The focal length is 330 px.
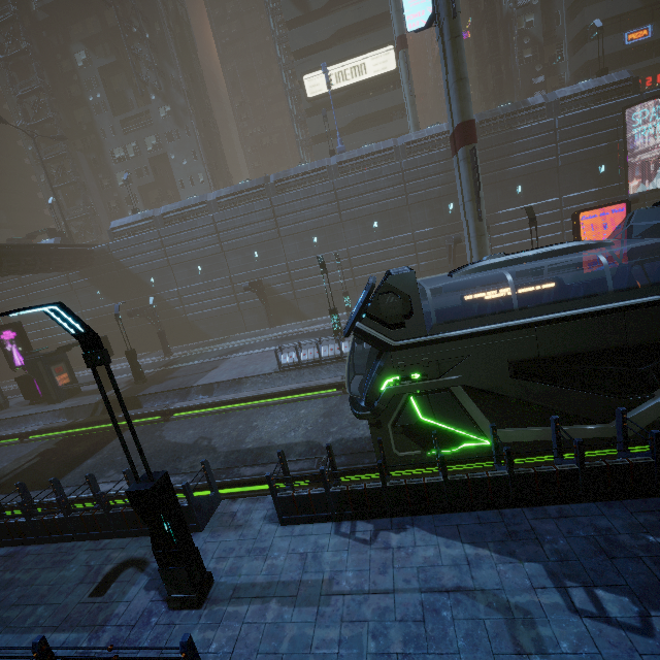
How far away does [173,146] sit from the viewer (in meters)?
44.5

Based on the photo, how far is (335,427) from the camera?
13164 millimetres

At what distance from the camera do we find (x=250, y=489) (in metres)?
10.2

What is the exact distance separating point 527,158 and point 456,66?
50.2ft

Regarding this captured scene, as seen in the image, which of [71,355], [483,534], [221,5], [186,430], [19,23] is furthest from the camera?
[221,5]

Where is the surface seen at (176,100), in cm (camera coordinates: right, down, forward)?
(-1995, -2990, 4300)

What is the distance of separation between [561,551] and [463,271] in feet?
18.3

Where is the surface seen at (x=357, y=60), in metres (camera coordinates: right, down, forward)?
(2.98, -29.44, 36.03)

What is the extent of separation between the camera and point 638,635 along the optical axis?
4152mm

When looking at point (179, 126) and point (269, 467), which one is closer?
point (269, 467)

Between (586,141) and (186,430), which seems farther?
(586,141)

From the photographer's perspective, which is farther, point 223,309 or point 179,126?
point 179,126

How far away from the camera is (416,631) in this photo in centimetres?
475

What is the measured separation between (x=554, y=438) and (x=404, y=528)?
11.8ft

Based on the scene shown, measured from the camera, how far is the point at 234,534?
7.35 meters

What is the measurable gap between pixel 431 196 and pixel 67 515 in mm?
30088

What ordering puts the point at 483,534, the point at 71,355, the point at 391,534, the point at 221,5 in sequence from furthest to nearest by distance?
the point at 221,5, the point at 71,355, the point at 391,534, the point at 483,534

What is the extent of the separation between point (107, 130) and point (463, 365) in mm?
57853

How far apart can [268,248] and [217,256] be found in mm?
5406

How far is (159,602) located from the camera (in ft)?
20.1

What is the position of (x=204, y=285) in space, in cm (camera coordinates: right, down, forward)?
(-1270, -455, 3344)

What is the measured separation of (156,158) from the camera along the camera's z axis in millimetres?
46031

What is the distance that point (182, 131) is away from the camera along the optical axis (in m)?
43.8
